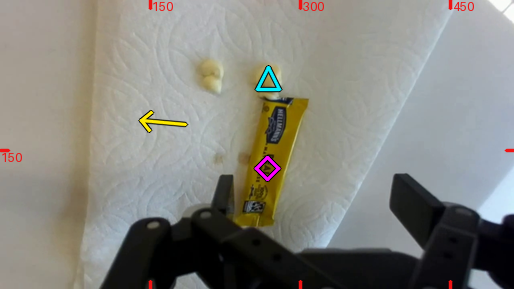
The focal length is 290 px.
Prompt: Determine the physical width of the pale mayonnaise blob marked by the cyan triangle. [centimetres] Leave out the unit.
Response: 1.5

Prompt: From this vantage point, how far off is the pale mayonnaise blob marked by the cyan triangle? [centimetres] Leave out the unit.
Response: 15.3

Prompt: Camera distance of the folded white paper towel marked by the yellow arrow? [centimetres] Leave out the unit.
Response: 16.3

